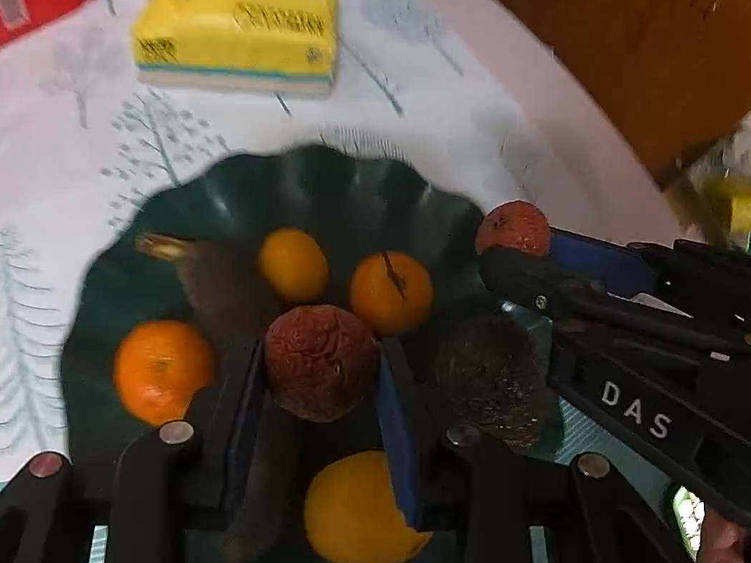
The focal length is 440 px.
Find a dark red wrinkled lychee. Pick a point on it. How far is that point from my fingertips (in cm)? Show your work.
Where the fingertips would meet: at (311, 355), depth ≈ 13.1 cm
Dark red wrinkled lychee: at (320, 373), depth ≈ 10.1 cm
Ahead = object depth - fingertip depth = 10.1 - 13.1 = -3.0 cm
Right of the fingertips ≈ 0.2 cm
Down from the fingertips ≈ -0.3 cm
Straight-line distance = √(ahead² + right² + down²) = √((-3.0)² + 0.2² + (-0.3)²) = 3.0 cm
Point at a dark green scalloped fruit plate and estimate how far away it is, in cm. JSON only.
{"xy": [315, 186], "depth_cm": 23.1}
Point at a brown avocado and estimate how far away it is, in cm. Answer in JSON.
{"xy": [493, 379], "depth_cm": 15.4}
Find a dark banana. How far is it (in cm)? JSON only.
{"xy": [222, 286], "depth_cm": 18.2}
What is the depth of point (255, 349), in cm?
11.2
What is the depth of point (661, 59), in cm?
108.1
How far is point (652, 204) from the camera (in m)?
0.293
